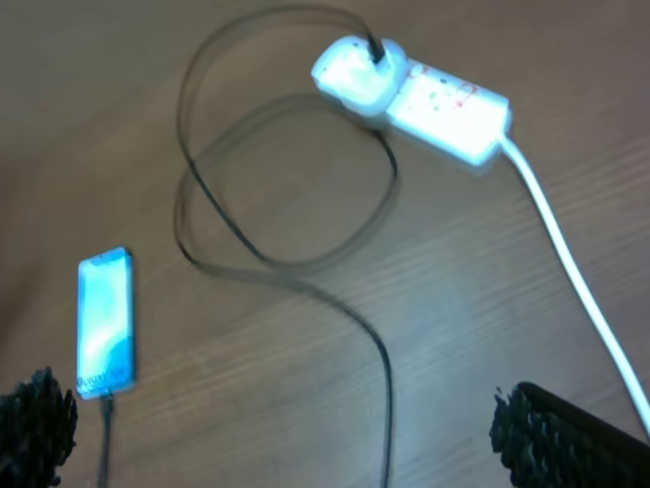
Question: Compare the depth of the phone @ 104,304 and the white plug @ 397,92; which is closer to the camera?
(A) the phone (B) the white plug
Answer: B

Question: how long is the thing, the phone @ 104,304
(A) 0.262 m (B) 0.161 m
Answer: B

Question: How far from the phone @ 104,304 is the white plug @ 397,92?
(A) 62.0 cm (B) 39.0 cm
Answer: B

